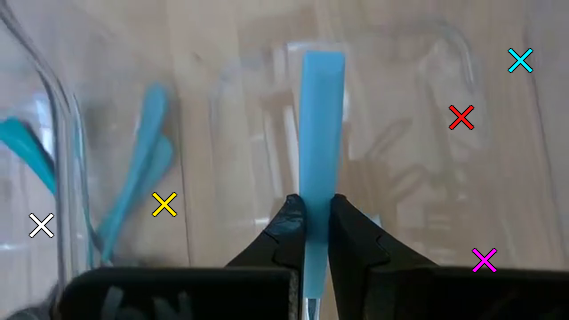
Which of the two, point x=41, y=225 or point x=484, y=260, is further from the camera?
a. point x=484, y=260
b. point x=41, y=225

b. point x=41, y=225

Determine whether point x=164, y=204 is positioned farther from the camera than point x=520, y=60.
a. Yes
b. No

a. Yes

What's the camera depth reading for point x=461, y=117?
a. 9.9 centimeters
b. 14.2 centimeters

b. 14.2 centimeters

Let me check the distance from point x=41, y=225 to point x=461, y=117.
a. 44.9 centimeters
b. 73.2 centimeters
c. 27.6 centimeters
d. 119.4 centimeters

c. 27.6 centimeters

